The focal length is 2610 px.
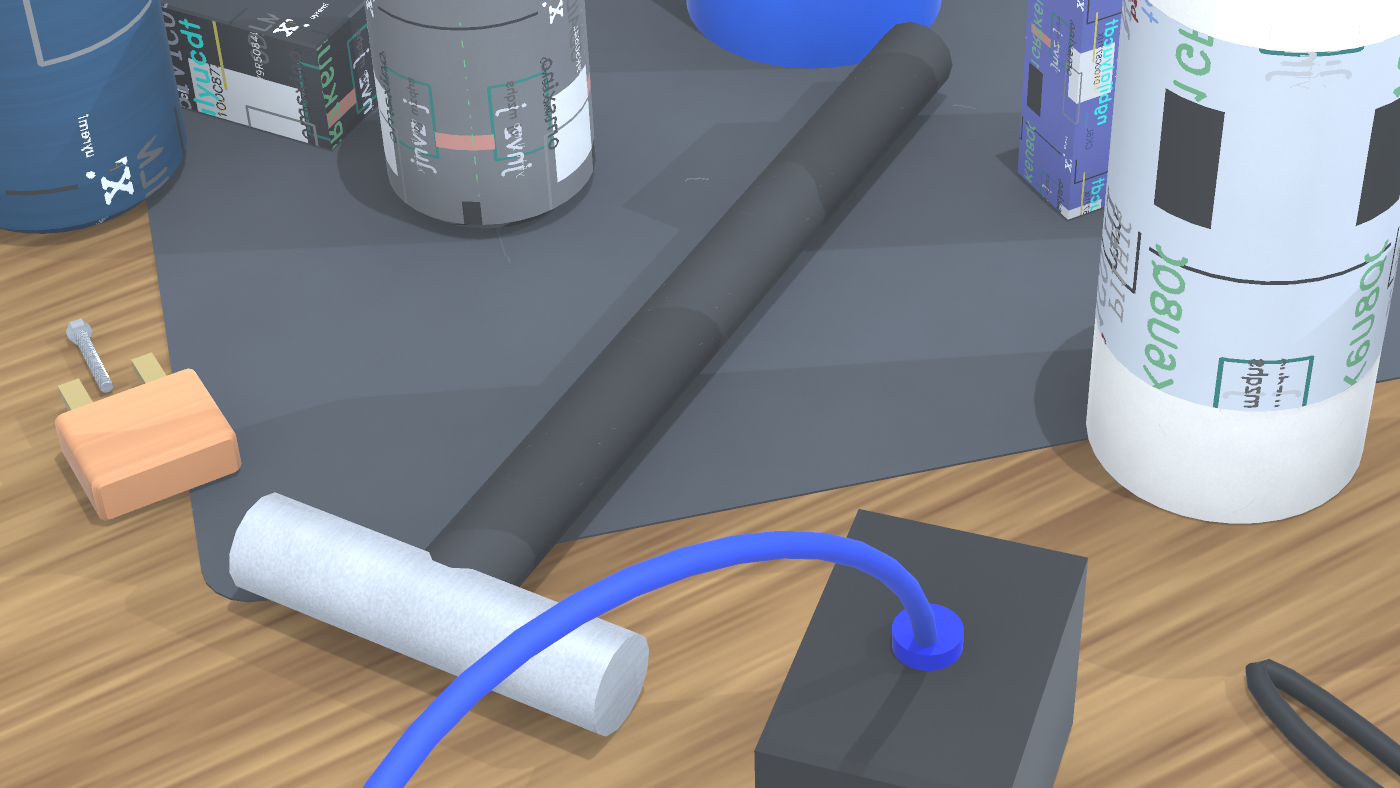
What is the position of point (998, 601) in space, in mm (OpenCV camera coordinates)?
(68, 47, 593)

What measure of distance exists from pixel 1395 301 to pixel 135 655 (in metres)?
0.374

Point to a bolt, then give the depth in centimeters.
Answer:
[91, 356], 75.8 centimeters

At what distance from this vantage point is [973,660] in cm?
58.0

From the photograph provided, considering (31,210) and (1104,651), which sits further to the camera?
(31,210)

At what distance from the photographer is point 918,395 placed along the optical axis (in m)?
0.740

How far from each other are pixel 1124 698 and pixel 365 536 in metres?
0.196

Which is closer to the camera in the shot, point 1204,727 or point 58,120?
point 1204,727

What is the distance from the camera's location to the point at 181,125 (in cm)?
82.6

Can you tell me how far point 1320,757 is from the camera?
2.062 feet

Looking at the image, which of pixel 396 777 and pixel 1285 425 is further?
pixel 1285 425

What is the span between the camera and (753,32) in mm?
863

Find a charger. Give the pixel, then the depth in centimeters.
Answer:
(145, 439), 71.2 centimeters

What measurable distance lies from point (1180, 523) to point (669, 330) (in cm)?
15.0

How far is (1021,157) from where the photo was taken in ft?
2.662

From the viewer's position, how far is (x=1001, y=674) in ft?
1.890

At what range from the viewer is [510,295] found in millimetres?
780

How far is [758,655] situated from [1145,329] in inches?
5.12

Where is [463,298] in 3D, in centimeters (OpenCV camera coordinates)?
(-7.1, -2.9, 77.9)
